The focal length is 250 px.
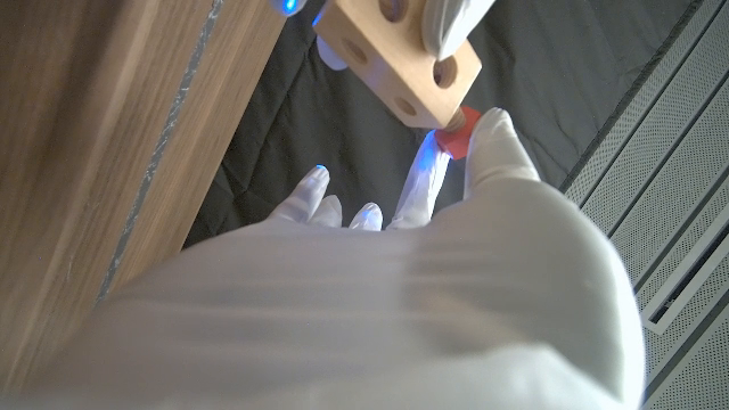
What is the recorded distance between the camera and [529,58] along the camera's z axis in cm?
59.8

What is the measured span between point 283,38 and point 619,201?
1.50 m

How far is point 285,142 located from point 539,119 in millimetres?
631

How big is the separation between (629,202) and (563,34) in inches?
37.29

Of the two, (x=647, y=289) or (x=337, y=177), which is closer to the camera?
(x=337, y=177)

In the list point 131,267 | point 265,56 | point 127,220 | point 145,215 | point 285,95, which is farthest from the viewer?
point 285,95

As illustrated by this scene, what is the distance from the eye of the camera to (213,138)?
1.252 feet

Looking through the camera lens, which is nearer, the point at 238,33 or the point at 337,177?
the point at 238,33

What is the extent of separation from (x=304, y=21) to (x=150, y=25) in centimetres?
36.7

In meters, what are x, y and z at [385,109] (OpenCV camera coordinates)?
(0.035, -0.206, 0.546)

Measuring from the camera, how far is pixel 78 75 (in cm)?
13.3

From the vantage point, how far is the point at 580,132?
2.285 ft

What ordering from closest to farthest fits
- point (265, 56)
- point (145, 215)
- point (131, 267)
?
1. point (145, 215)
2. point (131, 267)
3. point (265, 56)

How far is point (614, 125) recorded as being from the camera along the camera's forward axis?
2.356ft

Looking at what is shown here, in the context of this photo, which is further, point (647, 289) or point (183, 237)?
point (647, 289)

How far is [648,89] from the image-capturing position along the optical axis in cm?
72.8

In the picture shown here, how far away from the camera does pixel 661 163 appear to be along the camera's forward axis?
1111 mm

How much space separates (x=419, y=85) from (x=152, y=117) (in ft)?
0.76

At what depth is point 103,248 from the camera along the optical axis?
9.35 inches

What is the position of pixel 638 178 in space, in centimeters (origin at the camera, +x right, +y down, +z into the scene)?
(122.5, -14.8, 115.2)

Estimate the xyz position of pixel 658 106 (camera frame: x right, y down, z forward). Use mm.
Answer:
(1352, -461, 1182)

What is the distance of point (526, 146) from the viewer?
667mm

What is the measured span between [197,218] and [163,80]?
1.240 feet
